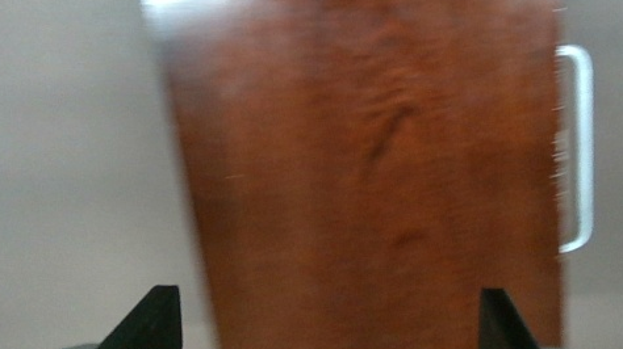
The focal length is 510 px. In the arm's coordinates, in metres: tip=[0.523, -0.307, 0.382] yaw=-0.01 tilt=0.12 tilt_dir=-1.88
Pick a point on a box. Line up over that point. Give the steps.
Box: at (371, 156)
Going straight down, the gripper lands at: (355, 161)
Error right in the picture ≈ 0.011 m
Error up in the picture ≈ 0.004 m
Picture right, in the arm's axes = (cos(yaw), sin(yaw)) = (cos(-0.01), sin(-0.01)) = (1.000, -0.010)
Picture up, in the arm's axes = (-sin(yaw), cos(yaw)) = (0.010, 1.000)
Move = error right * picture right + error up * picture up = 0.011 * (1.000, -0.010) + 0.004 * (0.010, 1.000) = (0.011, 0.004) m
Goal = tip + move = (0.523, -0.307) + (0.011, 0.004) = (0.534, -0.303) m
Distance to move = sqrt(0.011^2 + 0.004^2) = 0.012 m
Lined up before the move (within 0.02 m)? 0.012 < 0.02, so yes
